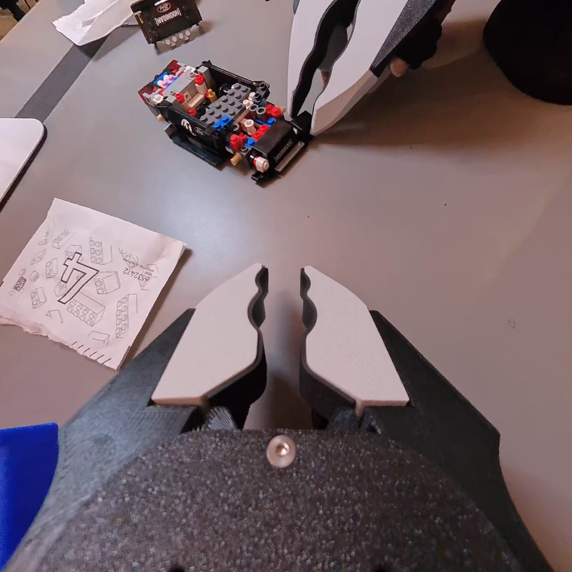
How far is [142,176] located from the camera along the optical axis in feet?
0.703

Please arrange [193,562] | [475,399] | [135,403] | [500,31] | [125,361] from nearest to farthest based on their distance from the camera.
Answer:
[193,562] < [135,403] < [475,399] < [125,361] < [500,31]

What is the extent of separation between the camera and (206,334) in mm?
82

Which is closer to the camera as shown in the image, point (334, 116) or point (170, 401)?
point (170, 401)

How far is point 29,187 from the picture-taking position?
232mm

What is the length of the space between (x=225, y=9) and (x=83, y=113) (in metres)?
0.201

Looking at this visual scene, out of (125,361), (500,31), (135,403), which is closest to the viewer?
(135,403)

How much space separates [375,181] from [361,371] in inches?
6.01

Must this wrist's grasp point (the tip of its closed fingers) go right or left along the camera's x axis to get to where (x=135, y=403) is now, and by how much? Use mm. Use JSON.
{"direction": "left", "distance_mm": 37}

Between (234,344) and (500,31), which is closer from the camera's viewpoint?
(234,344)

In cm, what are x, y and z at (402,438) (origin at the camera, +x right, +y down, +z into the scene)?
(2.7, 3.5, 5.5)

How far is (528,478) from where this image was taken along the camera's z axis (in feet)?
0.368

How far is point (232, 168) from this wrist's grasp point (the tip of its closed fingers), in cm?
11.5

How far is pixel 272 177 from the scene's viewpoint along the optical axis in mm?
192

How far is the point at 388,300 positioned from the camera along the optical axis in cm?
14.8

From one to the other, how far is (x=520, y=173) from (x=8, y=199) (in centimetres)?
43.0

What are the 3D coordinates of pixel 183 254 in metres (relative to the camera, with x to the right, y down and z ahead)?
(-0.078, -0.024, 0.182)

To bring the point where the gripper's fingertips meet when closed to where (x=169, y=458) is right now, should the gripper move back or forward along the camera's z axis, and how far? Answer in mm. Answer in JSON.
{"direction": "back", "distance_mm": 96}

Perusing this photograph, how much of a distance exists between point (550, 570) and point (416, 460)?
0.88 inches

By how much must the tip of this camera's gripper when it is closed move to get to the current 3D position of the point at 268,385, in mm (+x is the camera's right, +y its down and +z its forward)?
(-9, 69, 0)

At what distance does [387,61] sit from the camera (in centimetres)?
14.6

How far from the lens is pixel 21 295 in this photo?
0.185 m

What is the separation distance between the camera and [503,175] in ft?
0.531

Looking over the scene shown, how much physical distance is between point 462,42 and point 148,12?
308mm

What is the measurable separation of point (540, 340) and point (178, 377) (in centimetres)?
17.8

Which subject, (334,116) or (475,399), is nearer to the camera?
(475,399)

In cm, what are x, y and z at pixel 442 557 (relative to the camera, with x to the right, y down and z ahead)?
(2.4, 4.2, 3.7)
